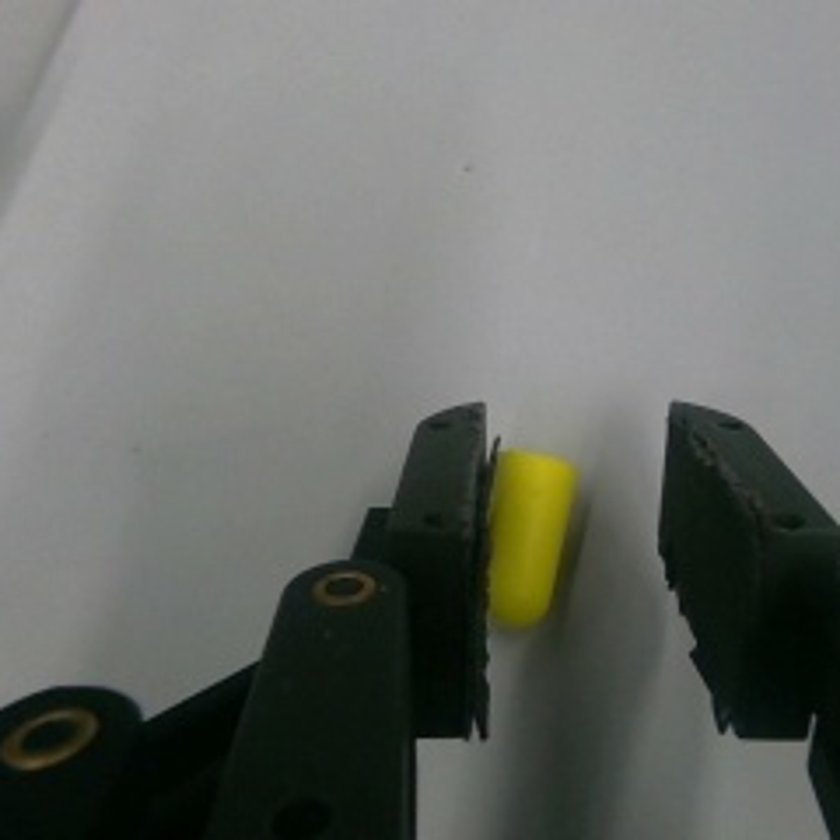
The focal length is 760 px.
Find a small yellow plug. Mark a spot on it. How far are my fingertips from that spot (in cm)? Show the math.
Where the fingertips would meet: at (576, 470), depth ~ 11.4 cm
Small yellow plug: at (530, 537), depth ~ 10.8 cm
Ahead = object depth - fingertip depth = 10.8 - 11.4 = -0.6 cm
Right of the fingertips ~ -0.7 cm
Down from the fingertips ~ 0.9 cm
Straight-line distance = sqrt(ahead**2 + right**2 + down**2) = sqrt((-0.6)**2 + (-0.7)**2 + 0.9**2) = 1.3 cm
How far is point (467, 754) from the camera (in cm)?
11.0
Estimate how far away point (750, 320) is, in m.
0.129
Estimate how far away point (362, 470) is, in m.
0.122
